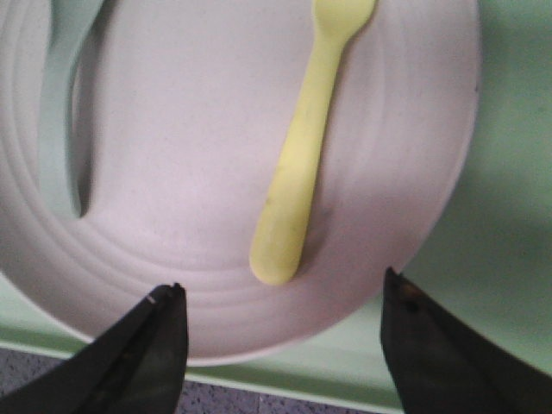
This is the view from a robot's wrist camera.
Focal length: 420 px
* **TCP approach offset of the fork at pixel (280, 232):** 0.073 m
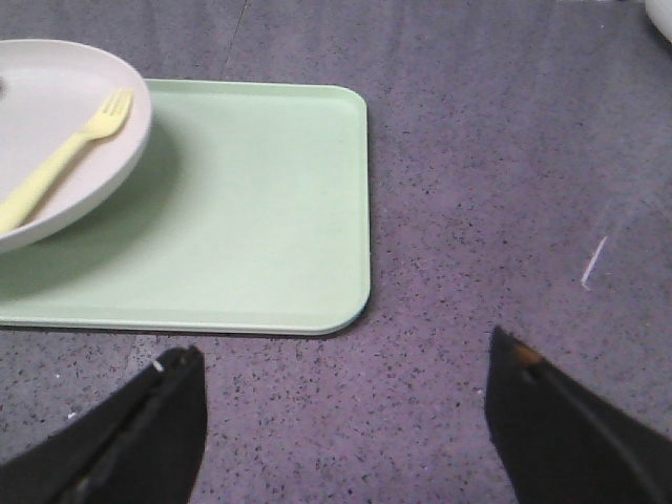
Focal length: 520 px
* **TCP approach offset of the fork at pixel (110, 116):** 0.329 m
